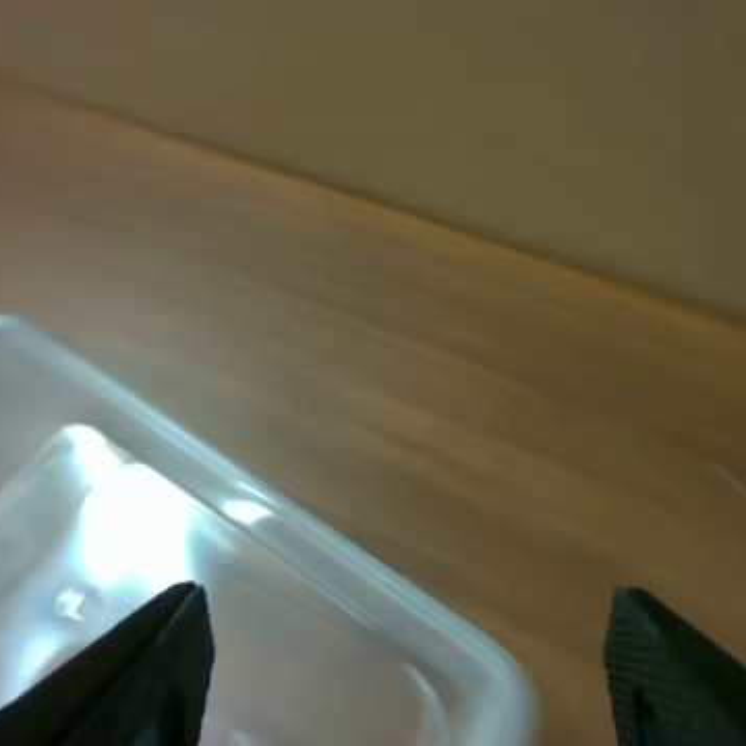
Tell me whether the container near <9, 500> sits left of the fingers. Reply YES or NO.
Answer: YES
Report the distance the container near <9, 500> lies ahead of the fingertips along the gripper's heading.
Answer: Approx. 25.1 centimetres.
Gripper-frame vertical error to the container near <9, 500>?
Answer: 16.0 centimetres down.
